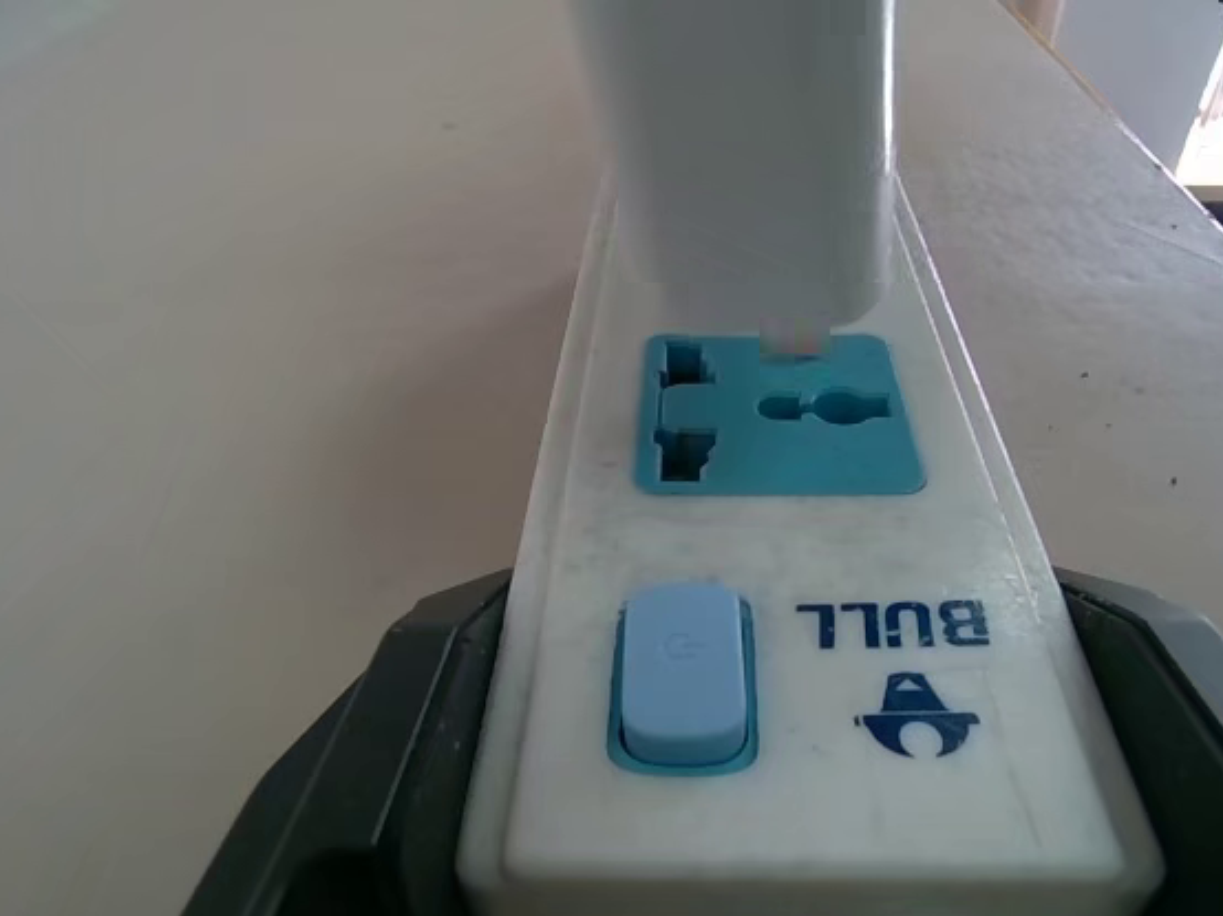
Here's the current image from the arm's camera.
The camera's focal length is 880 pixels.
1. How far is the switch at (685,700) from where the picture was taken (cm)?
8cm.
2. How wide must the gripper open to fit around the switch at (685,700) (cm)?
1cm.
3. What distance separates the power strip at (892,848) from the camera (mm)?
69mm.
